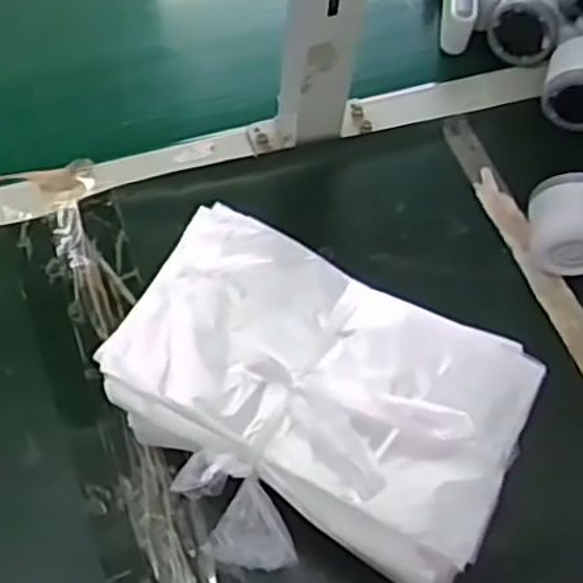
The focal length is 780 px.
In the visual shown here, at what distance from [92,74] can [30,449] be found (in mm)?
325

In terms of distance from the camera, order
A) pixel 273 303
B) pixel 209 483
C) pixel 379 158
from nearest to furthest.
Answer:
pixel 209 483 < pixel 273 303 < pixel 379 158

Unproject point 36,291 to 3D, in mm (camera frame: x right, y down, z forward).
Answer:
(-178, 0, 537)

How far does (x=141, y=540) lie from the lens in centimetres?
46.1

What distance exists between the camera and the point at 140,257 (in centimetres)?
54.7

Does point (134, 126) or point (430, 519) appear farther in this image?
point (134, 126)

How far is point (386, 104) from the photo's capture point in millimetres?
641

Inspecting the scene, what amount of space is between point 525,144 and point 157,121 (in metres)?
0.30

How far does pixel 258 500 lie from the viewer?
17.42 inches

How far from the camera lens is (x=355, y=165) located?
0.61 metres

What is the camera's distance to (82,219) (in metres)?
0.56

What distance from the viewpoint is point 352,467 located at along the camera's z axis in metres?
0.43

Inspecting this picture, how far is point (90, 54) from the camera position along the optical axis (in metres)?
0.66

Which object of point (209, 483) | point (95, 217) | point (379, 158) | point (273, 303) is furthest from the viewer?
point (379, 158)

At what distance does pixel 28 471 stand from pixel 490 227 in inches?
14.79

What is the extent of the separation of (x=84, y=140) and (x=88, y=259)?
0.12 m

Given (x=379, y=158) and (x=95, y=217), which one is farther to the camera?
(x=379, y=158)

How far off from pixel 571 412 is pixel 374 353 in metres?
0.19

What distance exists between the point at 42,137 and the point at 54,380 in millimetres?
209

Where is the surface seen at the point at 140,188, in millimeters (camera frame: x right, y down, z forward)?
(-112, -75, 574)

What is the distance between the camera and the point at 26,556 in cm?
45.6

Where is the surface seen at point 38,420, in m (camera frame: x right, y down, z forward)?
(-0.163, 0.083, 0.494)

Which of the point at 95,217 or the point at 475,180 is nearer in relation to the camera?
the point at 95,217
